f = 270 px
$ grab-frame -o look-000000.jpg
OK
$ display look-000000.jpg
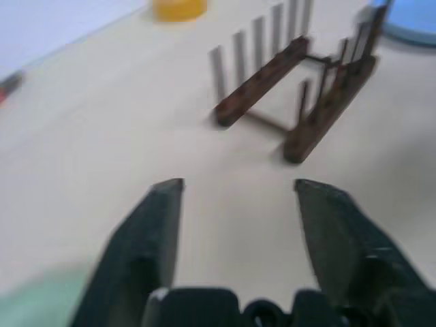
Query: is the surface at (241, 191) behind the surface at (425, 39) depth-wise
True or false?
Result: False.
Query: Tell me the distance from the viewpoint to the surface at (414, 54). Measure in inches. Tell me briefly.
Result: Approximately 13.6in.
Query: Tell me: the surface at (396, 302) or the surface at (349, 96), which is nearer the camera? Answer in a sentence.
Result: The surface at (396, 302) is in front.
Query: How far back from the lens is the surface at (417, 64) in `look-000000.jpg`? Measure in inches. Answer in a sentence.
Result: The surface at (417, 64) in `look-000000.jpg` sits about 13.1in away.
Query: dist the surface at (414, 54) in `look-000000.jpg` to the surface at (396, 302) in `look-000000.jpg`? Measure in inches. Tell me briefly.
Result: About 15.8in.
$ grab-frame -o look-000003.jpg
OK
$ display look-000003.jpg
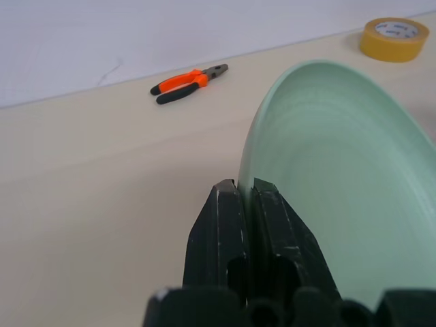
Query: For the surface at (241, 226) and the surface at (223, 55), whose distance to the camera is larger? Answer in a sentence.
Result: My answer is the surface at (223, 55).
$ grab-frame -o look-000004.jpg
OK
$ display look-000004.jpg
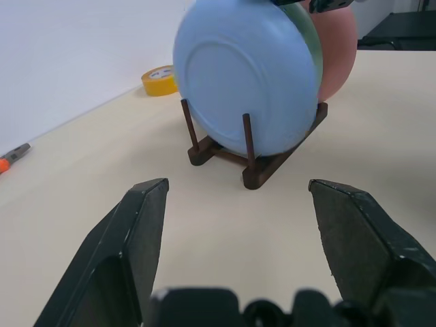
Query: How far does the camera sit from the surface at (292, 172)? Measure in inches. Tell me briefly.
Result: Maybe 12.2in.
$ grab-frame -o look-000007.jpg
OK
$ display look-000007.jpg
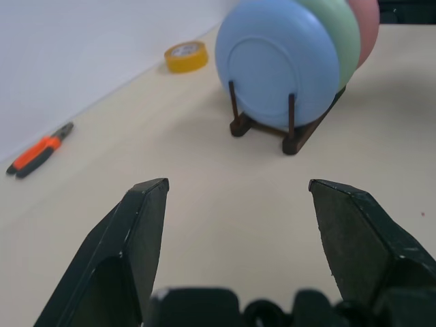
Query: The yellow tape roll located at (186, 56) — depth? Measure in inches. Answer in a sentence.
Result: It's roughly 23.5in from the lens.
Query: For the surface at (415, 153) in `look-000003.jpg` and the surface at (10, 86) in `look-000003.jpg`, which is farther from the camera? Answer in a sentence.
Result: The surface at (10, 86) in `look-000003.jpg`, it's more distant.
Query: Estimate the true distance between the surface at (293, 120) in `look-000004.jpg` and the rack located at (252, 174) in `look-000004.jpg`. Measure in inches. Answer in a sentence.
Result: They're about 2.8in apart.
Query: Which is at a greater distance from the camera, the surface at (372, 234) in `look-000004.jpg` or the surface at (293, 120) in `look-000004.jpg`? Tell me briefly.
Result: Looks like the surface at (293, 120) in `look-000004.jpg`.
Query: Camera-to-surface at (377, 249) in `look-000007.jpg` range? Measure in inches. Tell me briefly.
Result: Maybe 2.5in.
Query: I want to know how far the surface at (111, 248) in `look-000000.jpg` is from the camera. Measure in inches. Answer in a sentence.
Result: I'd say 2.8in.
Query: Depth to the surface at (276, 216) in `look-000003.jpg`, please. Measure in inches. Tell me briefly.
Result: About 2.8in.
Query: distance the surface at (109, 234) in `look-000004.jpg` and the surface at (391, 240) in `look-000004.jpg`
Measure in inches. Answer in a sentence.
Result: That's roughly 2.6in.
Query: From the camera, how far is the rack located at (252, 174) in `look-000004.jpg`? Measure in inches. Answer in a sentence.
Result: I'd say 11.5in.
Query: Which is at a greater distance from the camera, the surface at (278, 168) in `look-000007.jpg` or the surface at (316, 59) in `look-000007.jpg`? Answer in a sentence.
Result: That's the surface at (278, 168) in `look-000007.jpg`.
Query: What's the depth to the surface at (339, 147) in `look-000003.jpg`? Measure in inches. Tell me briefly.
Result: Roughly 6.9in from the viewpoint.
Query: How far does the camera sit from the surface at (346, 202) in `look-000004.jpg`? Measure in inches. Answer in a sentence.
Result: I'd say 3.1in.
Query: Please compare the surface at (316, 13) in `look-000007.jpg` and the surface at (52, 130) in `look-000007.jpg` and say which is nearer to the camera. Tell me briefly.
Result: Looks like the surface at (316, 13) in `look-000007.jpg`.
